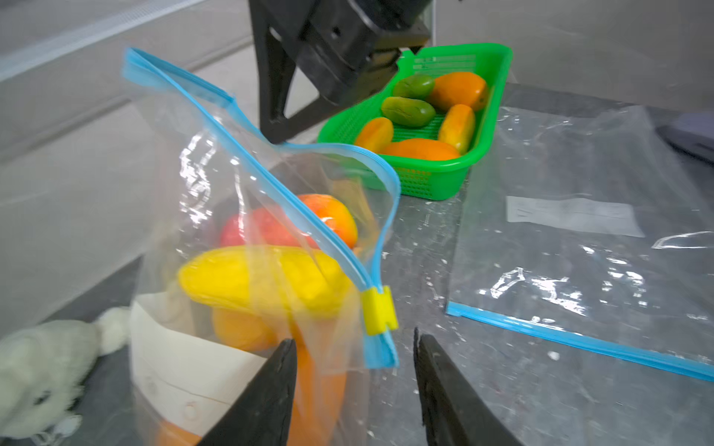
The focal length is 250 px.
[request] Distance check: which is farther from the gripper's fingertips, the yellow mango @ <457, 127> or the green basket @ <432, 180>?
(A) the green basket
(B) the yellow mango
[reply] B
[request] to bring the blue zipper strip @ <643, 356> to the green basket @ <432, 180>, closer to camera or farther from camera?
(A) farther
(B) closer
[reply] A
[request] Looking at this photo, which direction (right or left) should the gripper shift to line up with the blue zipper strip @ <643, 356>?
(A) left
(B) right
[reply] B
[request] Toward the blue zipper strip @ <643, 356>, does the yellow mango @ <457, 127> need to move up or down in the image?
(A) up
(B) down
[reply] B
